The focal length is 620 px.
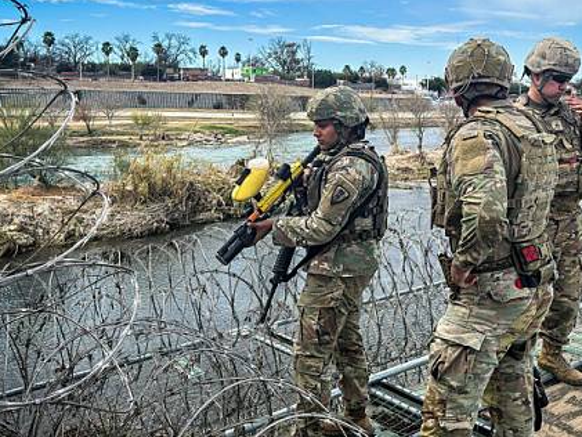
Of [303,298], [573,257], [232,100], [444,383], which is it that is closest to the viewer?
[444,383]

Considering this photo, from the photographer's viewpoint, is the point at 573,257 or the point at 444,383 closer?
the point at 444,383

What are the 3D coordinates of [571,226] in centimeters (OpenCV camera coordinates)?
(193, 5, 418)

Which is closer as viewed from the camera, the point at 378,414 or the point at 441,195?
the point at 441,195

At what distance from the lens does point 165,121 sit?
43.1m

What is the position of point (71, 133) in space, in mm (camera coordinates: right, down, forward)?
(-10901, -4263, 31274)

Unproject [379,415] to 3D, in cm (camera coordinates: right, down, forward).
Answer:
(59, 130, 419)

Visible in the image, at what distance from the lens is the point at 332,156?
354 cm

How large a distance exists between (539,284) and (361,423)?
1524 millimetres

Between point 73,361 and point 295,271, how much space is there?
4.31 ft

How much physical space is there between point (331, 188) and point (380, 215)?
0.43 meters

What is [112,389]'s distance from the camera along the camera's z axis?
5.56 meters

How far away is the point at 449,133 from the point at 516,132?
0.31 metres

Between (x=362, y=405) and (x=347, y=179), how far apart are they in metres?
1.43

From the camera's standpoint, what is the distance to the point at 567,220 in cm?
418

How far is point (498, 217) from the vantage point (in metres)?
2.57

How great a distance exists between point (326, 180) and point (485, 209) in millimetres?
1063

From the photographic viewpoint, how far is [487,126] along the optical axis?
106 inches

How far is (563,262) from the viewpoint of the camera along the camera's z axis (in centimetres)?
420

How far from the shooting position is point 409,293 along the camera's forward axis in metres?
5.19

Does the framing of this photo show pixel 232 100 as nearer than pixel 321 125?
No

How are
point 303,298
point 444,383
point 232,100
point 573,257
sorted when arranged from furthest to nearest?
1. point 232,100
2. point 573,257
3. point 303,298
4. point 444,383

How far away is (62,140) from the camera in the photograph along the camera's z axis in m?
17.2
